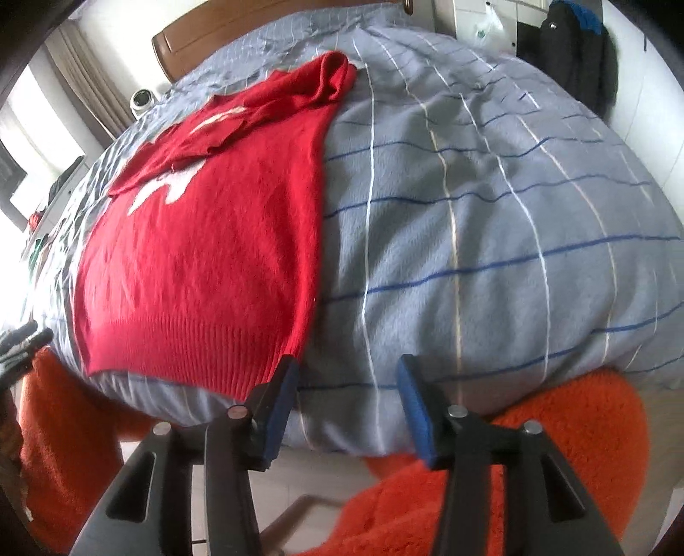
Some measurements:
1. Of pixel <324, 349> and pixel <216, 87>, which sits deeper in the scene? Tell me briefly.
Pixel <216, 87> is deeper.
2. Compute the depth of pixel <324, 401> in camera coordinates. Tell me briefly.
Close to 0.137 metres.
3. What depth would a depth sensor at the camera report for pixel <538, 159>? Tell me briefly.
Estimated at 0.133 metres.
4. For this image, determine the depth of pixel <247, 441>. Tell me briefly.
0.069 metres, roughly.
